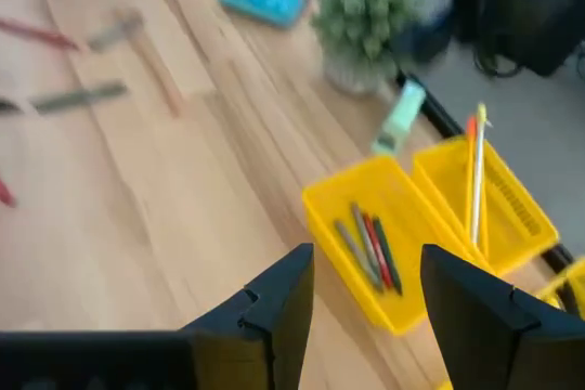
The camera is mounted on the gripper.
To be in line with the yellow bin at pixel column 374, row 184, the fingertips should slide 1.1 in to the right.
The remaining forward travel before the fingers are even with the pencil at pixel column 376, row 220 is 10.2 in.
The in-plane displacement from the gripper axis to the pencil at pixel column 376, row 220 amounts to 1.2 in to the right and 4.2 in down.
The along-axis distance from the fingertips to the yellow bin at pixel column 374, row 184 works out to 10.9 in.
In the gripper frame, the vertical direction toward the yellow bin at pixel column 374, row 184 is down.
